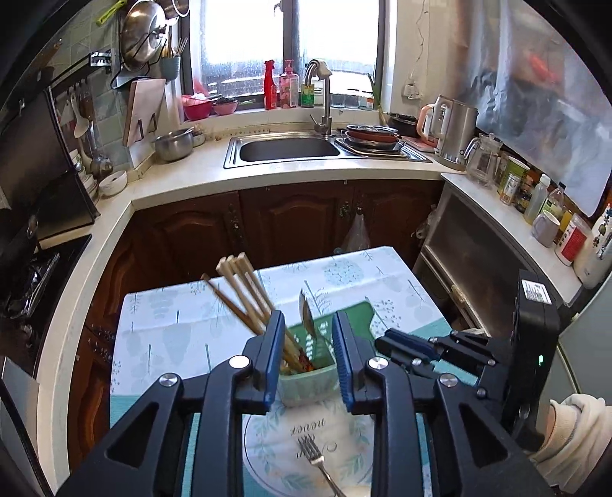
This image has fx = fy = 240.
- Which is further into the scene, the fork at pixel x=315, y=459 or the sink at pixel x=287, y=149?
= sink
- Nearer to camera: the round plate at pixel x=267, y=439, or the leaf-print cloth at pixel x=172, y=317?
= round plate
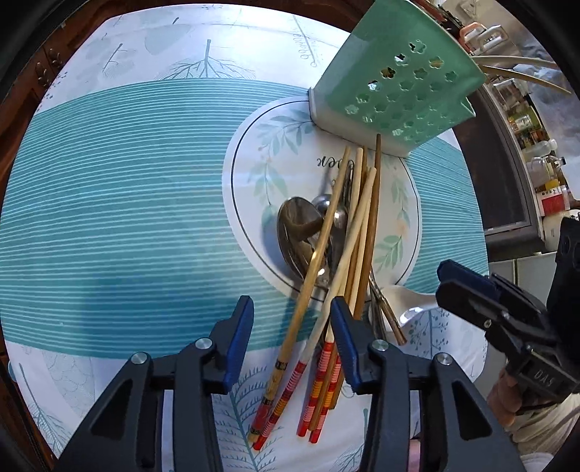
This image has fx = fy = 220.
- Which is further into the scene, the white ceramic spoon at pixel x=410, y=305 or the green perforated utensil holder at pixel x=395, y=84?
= white ceramic spoon
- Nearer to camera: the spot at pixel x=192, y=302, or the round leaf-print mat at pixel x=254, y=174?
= spot at pixel x=192, y=302
